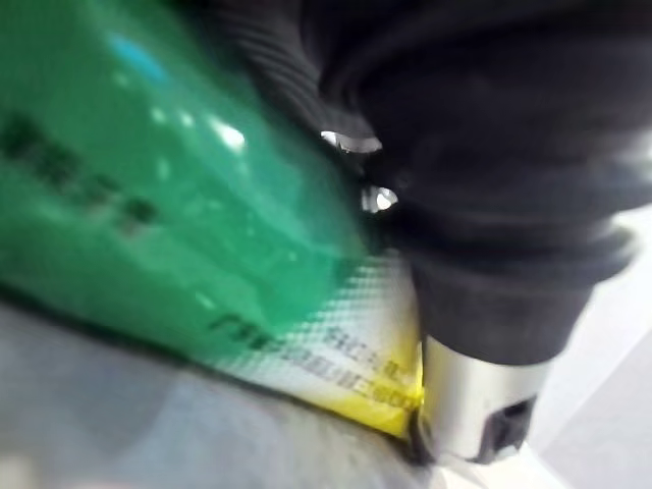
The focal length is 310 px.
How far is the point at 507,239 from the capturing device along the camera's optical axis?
58 millimetres

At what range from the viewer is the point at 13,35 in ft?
0.127

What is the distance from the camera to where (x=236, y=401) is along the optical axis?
2.66 inches

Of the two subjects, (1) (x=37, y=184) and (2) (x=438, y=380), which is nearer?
(1) (x=37, y=184)

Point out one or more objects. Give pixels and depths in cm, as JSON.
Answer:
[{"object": "tube", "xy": [154, 204], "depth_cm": 5.0}]

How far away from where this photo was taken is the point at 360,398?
0.081m

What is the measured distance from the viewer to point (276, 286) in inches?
2.48

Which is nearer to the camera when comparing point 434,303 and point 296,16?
point 296,16

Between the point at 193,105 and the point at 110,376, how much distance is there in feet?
0.154

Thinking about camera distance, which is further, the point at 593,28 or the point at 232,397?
the point at 232,397

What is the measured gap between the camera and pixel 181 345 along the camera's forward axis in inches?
2.45

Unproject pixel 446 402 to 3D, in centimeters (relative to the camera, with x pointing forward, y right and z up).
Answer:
(8.7, 3.2, -4.2)

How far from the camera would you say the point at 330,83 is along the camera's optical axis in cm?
5.5

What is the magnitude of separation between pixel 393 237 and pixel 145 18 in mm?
56

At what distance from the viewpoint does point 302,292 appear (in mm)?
66

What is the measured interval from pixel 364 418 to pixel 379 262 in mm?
45

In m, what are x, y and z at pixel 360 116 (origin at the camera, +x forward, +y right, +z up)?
(0.066, 0.006, 0.030)

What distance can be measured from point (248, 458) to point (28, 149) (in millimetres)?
62
